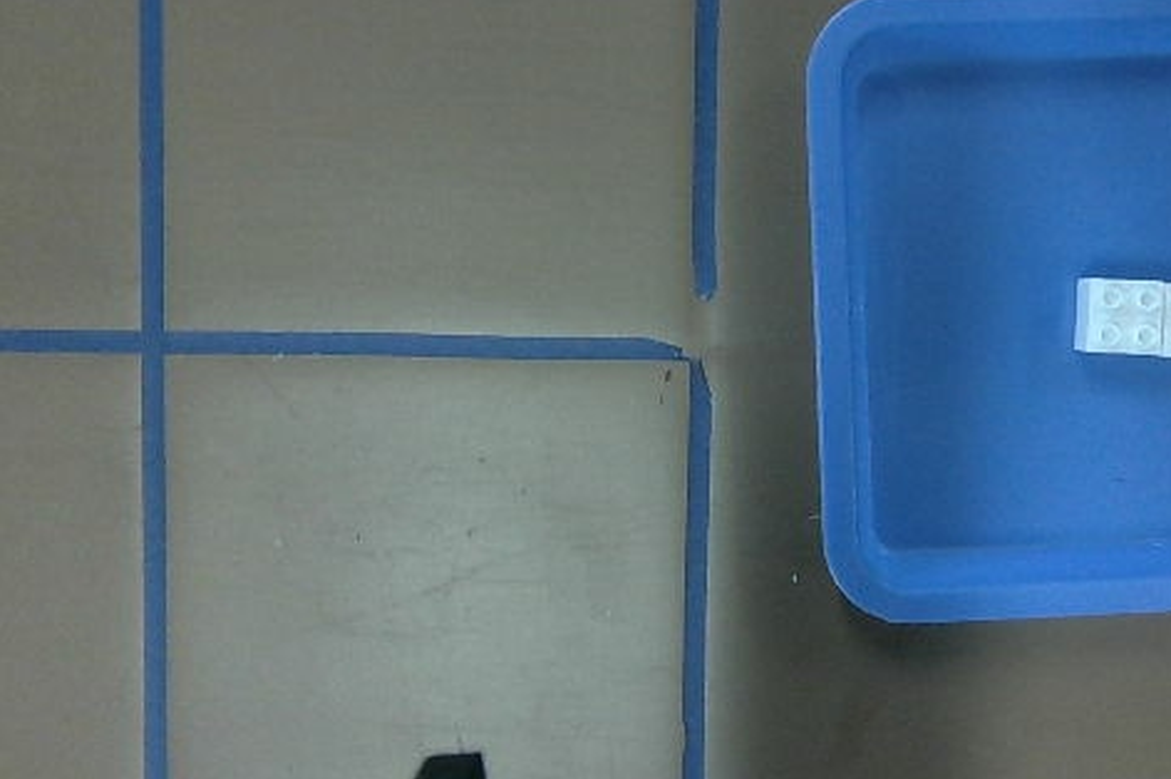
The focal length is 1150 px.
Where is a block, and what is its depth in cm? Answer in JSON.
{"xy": [1115, 308], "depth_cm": 49.9}
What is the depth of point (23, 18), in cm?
49.6
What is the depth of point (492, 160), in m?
0.506
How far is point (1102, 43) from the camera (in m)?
0.500
